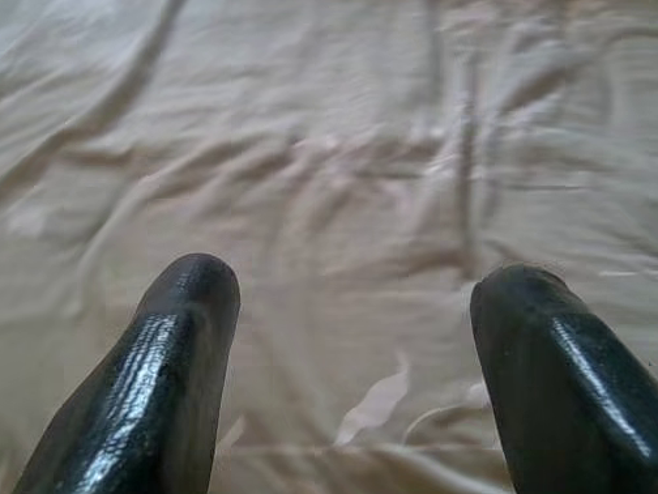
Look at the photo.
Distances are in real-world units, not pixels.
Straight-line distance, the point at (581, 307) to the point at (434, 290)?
27.6 centimeters
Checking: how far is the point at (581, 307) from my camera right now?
Approximately 8.0 centimeters.
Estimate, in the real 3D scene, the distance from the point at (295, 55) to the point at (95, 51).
Best guess: 19.7 centimeters.
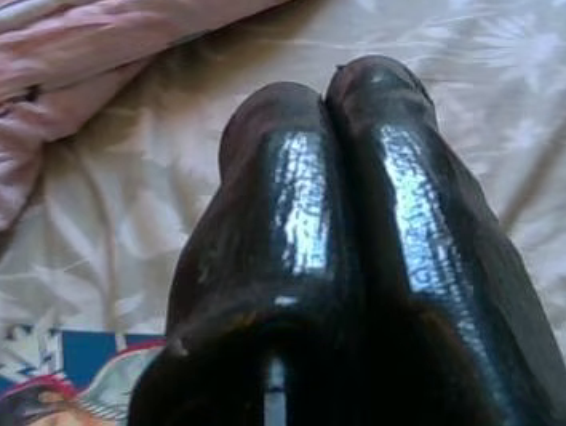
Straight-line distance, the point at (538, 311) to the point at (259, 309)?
3.4 centimeters
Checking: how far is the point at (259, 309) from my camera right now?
Approximately 7.2 centimeters.
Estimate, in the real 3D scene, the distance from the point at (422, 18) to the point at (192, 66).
Best guess: 19.9 centimeters.
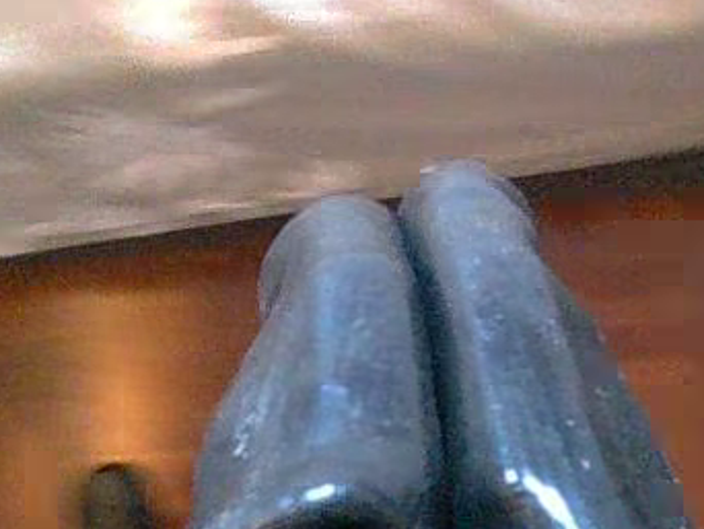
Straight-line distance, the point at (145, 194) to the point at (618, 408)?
42.9 centimeters
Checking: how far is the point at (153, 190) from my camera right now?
Approximately 46.2 centimeters.
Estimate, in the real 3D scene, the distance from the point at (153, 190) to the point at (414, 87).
Best guess: 16.7 centimeters.
